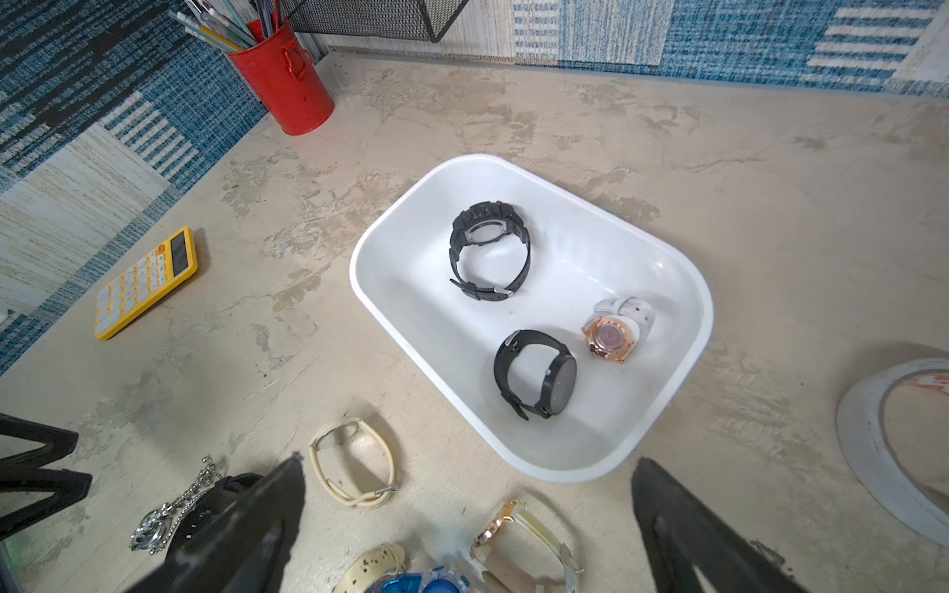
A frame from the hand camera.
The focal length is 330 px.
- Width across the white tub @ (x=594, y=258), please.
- 0.168 m
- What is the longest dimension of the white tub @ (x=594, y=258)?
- 0.258 m
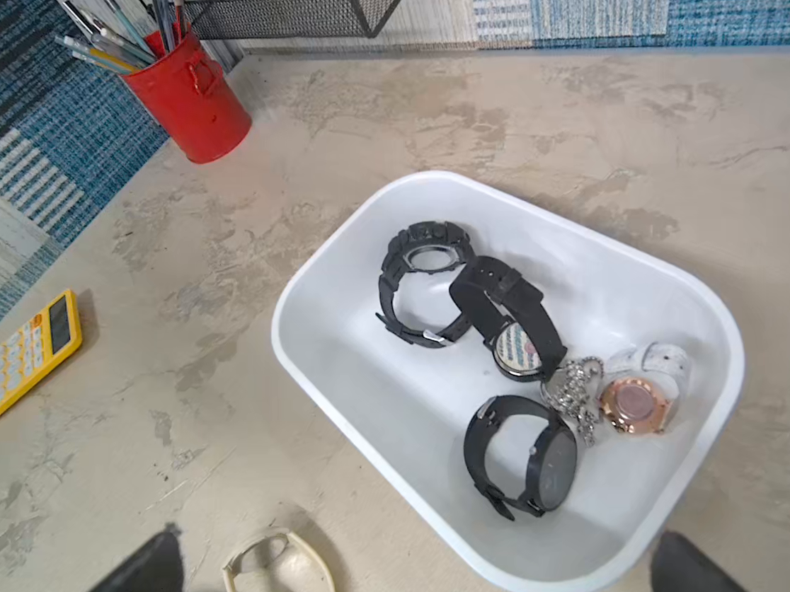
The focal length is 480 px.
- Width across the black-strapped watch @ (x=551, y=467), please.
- 0.058 m
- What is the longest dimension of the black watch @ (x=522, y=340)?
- 0.081 m
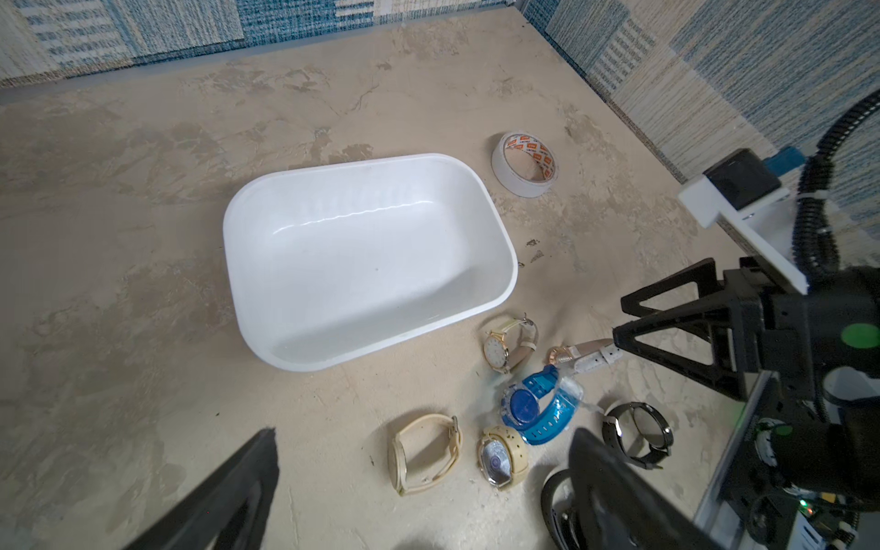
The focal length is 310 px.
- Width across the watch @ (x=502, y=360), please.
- 0.044 m
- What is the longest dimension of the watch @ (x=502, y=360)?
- 0.066 m
